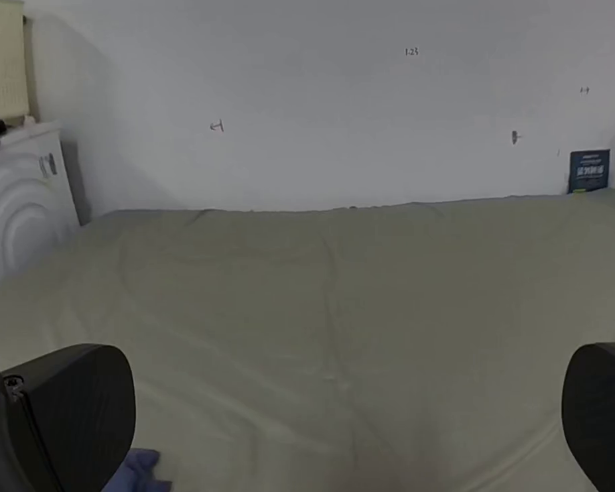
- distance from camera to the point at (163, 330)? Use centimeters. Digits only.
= 66.2
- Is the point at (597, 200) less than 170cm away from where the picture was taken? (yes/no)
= Yes.
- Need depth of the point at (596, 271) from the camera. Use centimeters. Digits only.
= 63.8
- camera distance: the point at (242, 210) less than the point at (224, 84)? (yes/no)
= No.
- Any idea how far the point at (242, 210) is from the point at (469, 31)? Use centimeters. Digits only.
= 94.7
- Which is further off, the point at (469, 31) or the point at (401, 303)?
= point at (469, 31)
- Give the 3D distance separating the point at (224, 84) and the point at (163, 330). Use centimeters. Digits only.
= 80.8
